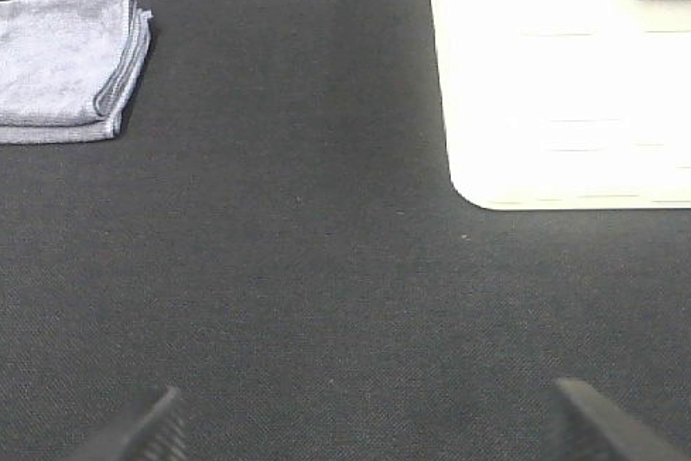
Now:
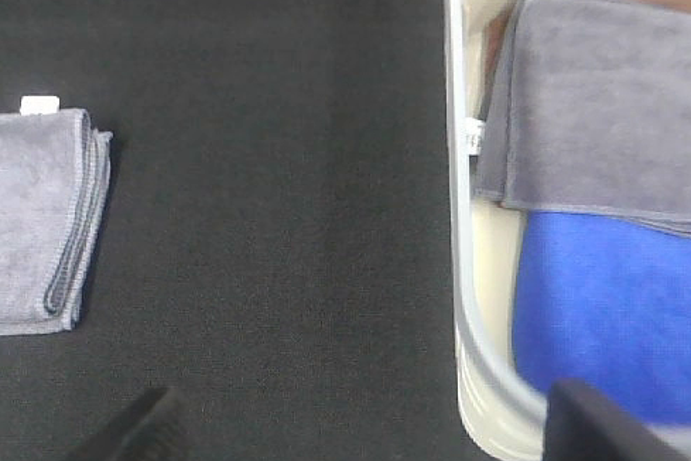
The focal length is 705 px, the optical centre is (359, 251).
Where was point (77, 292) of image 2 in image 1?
[119, 110]
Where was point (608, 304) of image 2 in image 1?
hidden
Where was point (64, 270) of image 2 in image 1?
[110, 90]
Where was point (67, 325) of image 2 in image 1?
[109, 134]
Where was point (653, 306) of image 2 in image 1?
hidden
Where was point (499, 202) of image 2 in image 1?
hidden
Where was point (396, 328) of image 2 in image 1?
[394, 135]
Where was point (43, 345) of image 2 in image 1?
[87, 150]
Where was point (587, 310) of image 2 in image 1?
hidden
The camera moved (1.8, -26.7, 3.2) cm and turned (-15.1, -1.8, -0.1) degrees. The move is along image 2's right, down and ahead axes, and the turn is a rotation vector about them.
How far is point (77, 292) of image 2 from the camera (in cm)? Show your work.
Same point in image 1: (119, 110)
Lens distortion: small
With the camera's turn undone = (119, 110) rotated by (15.1, 1.8, 0.1) degrees = (123, -97)
Shift in y = -97 - 292 = -389 px
Pixels from centre = -97 - 251 = -348 px
Depth = (focal length * move down - pixels from centre * move ahead) / shift = (705 * (-26.7) - (-348) * 3.2) / (-389) = (-18823.5 - (-1113.6)) / (-389) = -17709.9 / (-389) = 45.5 cm
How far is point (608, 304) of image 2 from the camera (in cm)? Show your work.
Same point in image 1: hidden, so can't triangulate
Depth ≈ 42.3 cm
